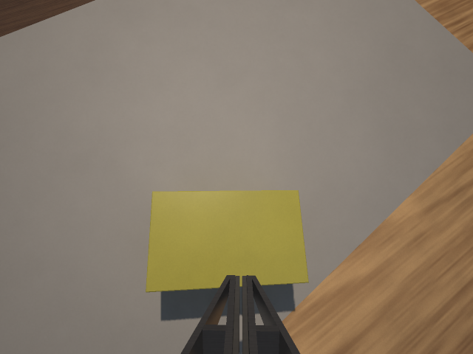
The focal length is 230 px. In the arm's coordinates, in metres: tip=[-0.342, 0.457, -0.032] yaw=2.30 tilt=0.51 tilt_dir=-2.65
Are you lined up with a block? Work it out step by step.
Block: at (225, 239)
Spot straight below the gripper: (231, 271)
Error right in the image ≈ -0.004 m
Error up in the image ≈ 0.018 m
Image right, in the arm's axes = (cos(yaw), sin(yaw)) = (cos(2.30), sin(2.30)) = (-0.666, 0.746)
Image up, in the arm's axes = (-sin(yaw), cos(yaw)) = (-0.746, -0.666)
Move = error right × image right + error up × image up = -0.004 × (-0.666, 0.746) + 0.018 × (-0.746, -0.666) = (-0.011, -0.015) m
Goal = tip + move = (-0.342, 0.457) + (-0.011, -0.015) = (-0.353, 0.442) m
Length of the move = √((-0.011)² + (-0.015)²) = 0.019 m
Lined up (within 0.02 m)? 0.019 < 0.02, so yes
